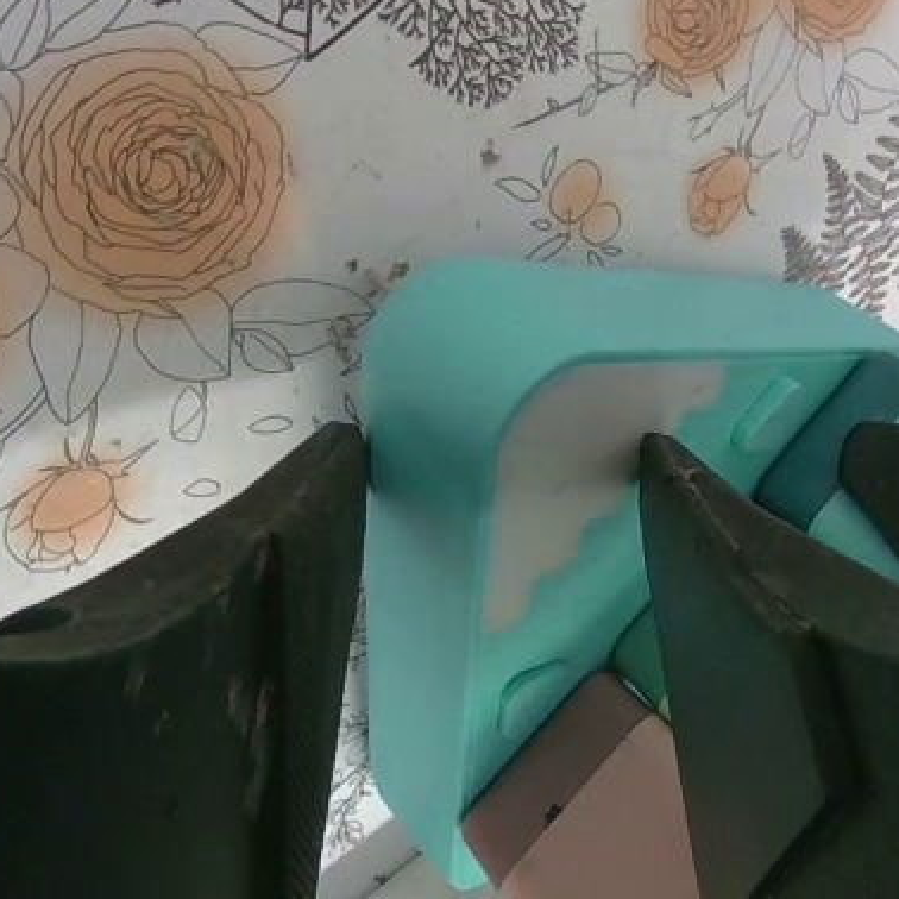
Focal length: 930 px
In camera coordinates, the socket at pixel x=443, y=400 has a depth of 5 inches.
